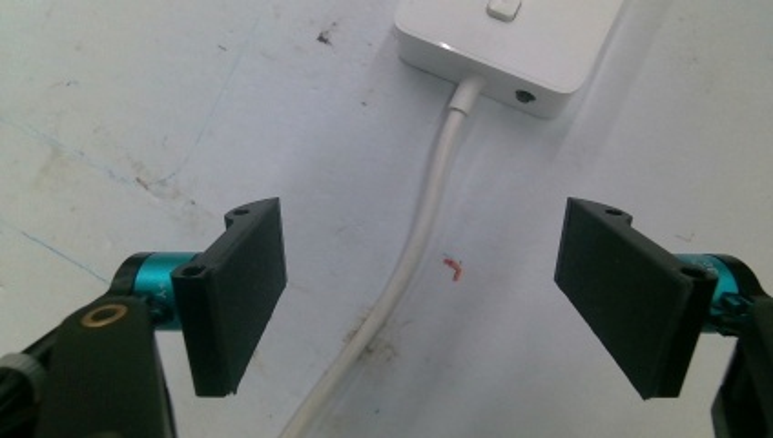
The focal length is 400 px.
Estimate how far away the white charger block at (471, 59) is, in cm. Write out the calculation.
True span ≈ 8.4 cm
Opposite edges: (403, 59), (595, 59)
Apparent span = 595 - 403 = 192 px
Depth = focal length · true span / apparent span = 400 · 8.4 / 192 = 17.5 cm
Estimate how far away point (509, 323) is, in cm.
18.1
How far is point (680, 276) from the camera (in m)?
0.069
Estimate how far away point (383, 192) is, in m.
0.195
